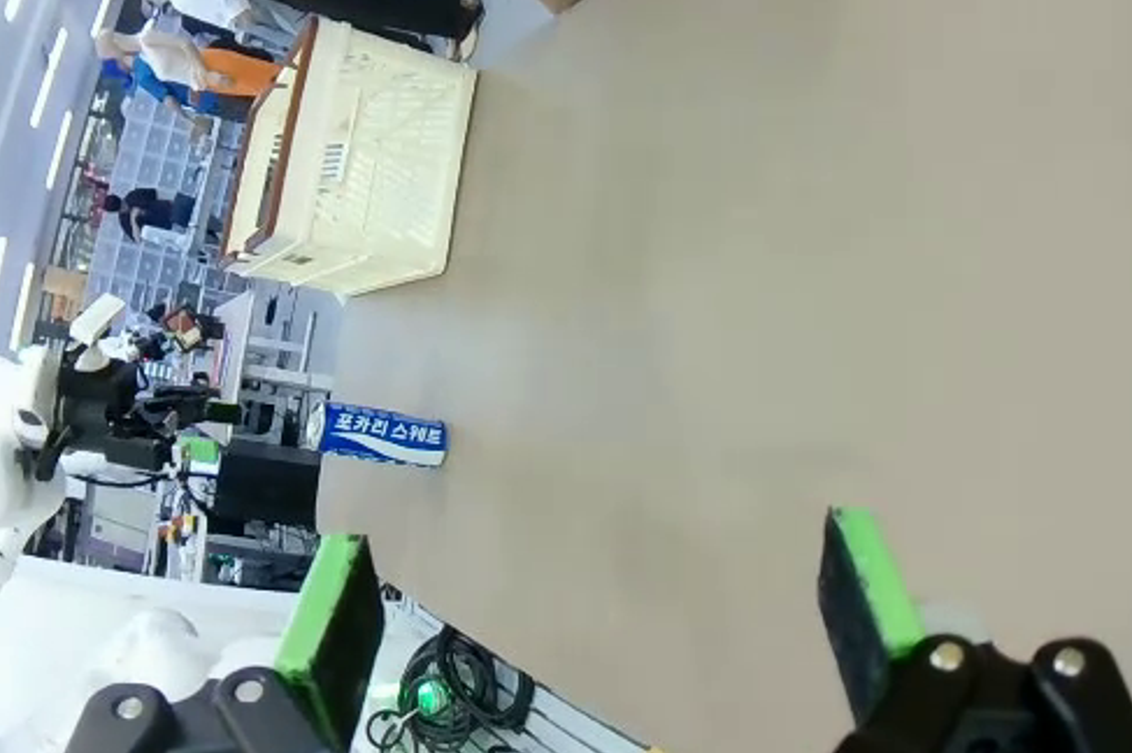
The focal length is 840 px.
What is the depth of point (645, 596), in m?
0.515
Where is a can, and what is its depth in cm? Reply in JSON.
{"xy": [387, 435], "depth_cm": 82.1}
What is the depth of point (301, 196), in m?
0.850
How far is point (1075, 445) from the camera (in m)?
0.296
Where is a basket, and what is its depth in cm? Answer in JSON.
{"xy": [359, 152], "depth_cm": 88.1}
